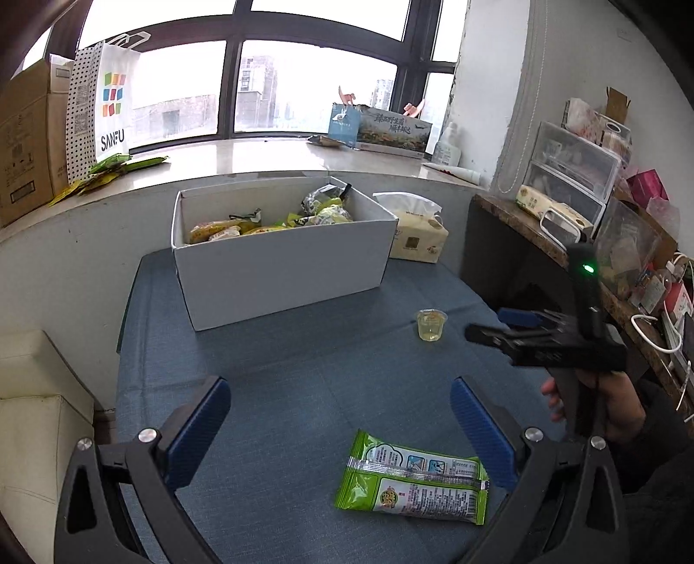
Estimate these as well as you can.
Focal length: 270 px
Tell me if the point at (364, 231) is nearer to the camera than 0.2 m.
no

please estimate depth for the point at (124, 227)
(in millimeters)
Maybe 353 mm.

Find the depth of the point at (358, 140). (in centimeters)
Maybe 74.7 cm.

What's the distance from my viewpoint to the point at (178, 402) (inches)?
That's 8.8 in.

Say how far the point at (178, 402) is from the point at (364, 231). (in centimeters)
Just about 29.9 cm.

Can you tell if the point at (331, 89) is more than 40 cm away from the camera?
yes

